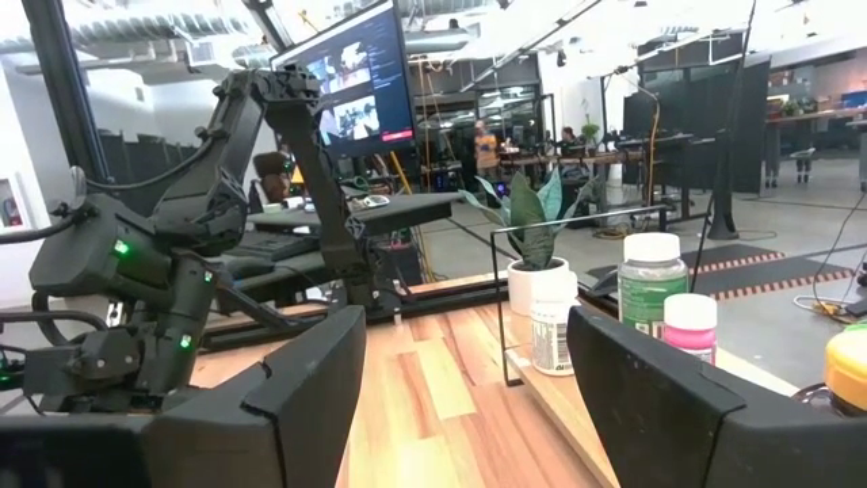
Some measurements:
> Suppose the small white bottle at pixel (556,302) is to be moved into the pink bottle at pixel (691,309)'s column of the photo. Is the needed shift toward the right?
yes
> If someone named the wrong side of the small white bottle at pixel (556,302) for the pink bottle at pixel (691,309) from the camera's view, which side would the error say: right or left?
left
